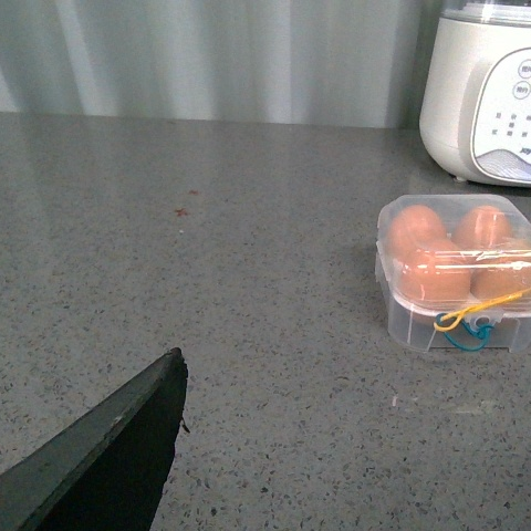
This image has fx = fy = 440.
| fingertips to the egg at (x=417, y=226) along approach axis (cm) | 17.9 |
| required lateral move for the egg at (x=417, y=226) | right |
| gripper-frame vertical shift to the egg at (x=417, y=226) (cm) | 4.5 down |
